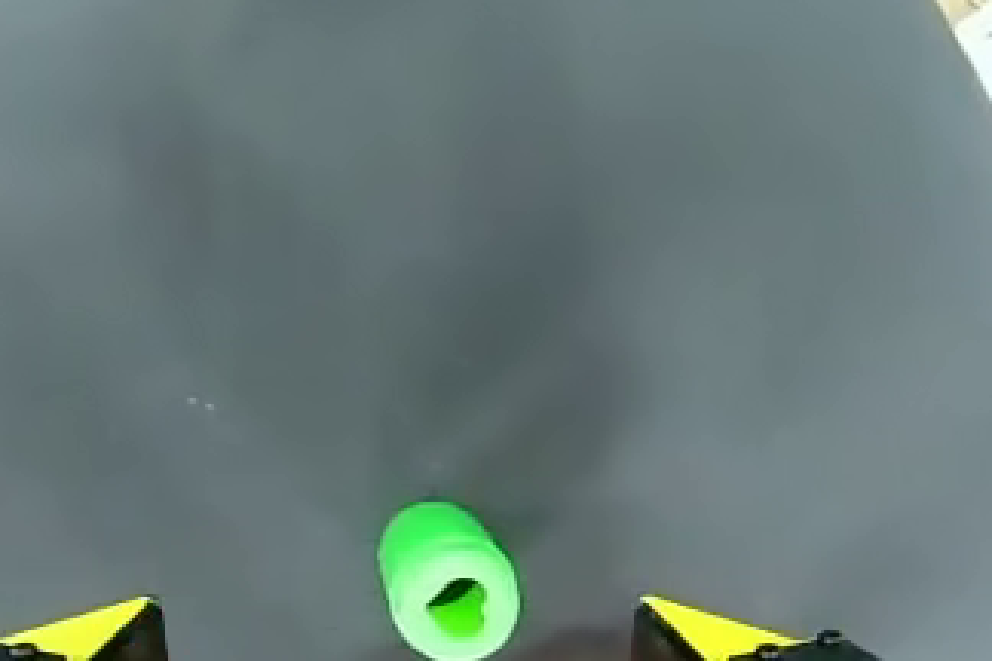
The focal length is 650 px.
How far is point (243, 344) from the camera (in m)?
0.164
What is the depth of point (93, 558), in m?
0.157
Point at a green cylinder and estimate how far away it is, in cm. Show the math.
Pixel: (448, 579)
Opposite edges: (389, 611), (504, 553)
Apparent size = √((504 − 389)² + (611 − 553)²) = 129 px
Actual size ≈ 2.3 cm
Distance from the camera = focal length × actual size ÷ apparent size = 650 × 2.3 ÷ 129 = 11.6 cm
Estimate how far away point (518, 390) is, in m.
0.166
